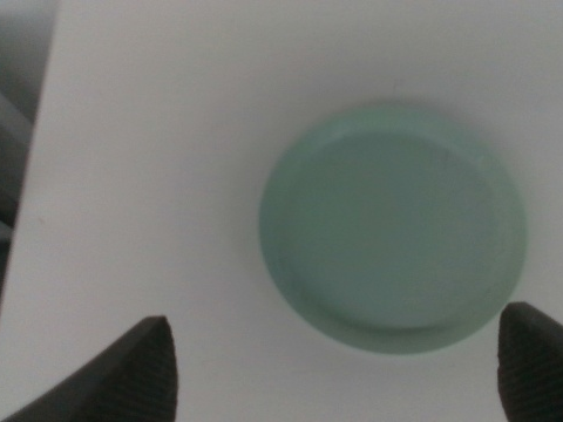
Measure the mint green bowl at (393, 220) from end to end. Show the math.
True span ≈ 18.2 cm
Opposite edges: (300, 139), (484, 323)
Span in the image = √((484 - 300)² + (323 - 139)²) = 260 px
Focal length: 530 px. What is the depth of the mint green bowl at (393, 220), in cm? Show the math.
Depth = focal length × true span / span in the image = 530 × 18.2 / 260 = 37.1 cm
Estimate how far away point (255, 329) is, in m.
0.356
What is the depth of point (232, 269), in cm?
37.2
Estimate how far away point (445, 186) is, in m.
0.391
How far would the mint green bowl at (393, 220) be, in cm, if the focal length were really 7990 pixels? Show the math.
Depth = focal length × true span / span in the image = 7990 × 18.2 / 260 = 559.3 cm
